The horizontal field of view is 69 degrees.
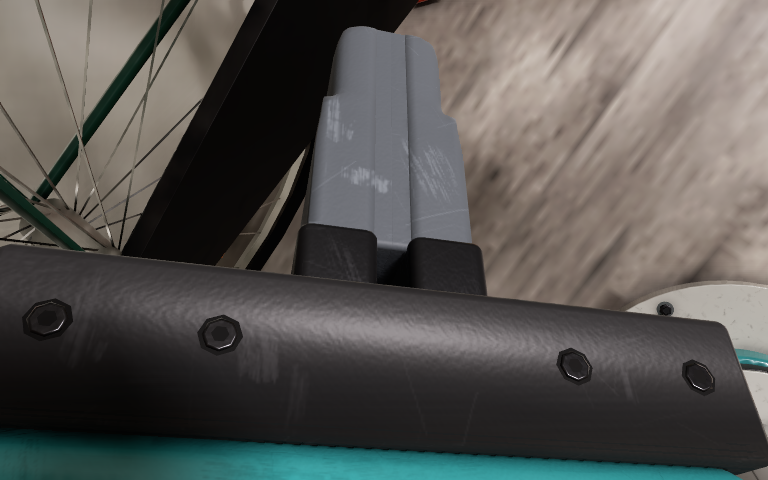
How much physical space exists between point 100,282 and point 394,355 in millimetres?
34

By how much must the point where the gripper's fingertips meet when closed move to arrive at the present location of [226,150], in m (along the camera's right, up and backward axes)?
(-0.114, 0.035, -0.287)

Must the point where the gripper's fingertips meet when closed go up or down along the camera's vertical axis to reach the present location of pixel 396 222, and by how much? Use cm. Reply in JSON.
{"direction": "down", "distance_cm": 2.9}

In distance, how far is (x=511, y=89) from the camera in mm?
1021

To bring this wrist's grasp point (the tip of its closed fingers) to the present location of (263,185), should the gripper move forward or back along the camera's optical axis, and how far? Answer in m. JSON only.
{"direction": "forward", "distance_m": 0.365}

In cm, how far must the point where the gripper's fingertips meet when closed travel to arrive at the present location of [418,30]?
101.7

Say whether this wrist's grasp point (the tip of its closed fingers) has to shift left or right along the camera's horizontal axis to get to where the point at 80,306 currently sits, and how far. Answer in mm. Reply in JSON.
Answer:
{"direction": "left", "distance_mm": 30}

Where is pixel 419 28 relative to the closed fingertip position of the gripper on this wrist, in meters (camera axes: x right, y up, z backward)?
(0.071, 0.374, -0.944)

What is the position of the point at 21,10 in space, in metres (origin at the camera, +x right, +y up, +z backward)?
(-0.486, 0.308, -0.749)

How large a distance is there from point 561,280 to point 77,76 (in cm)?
87.9

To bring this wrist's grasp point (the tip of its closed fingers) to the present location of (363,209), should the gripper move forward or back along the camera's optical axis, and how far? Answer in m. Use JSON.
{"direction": "back", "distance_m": 0.043}

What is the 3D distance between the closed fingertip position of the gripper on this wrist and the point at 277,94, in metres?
0.317

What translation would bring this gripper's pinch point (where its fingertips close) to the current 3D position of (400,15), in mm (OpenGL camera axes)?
(18, 172, -380)

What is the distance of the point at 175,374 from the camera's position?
5.9 cm

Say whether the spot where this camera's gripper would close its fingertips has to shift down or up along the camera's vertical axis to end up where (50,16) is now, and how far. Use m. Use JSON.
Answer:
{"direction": "up", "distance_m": 0.283}

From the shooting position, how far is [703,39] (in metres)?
0.915

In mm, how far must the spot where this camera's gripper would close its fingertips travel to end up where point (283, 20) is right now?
282

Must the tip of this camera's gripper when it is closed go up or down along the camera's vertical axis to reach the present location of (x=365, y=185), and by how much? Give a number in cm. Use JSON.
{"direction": "down", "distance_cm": 2.3}

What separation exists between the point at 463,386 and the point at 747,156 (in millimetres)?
1030

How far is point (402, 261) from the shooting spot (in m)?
0.086
